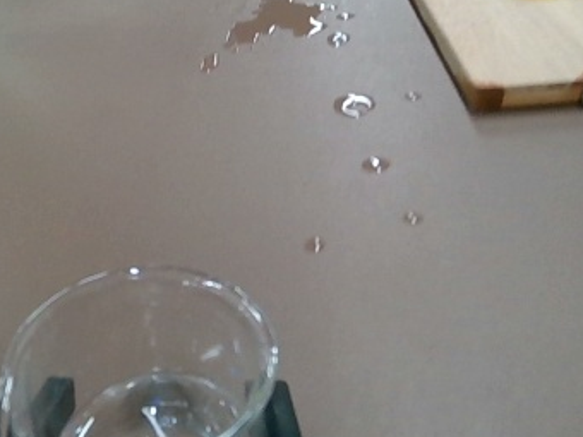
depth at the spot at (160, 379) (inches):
7
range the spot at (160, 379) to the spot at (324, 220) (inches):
7
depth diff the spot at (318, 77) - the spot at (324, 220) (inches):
4
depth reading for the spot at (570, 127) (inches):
15
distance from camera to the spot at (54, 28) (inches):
22
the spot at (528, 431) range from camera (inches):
10
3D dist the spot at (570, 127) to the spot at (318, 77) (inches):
6
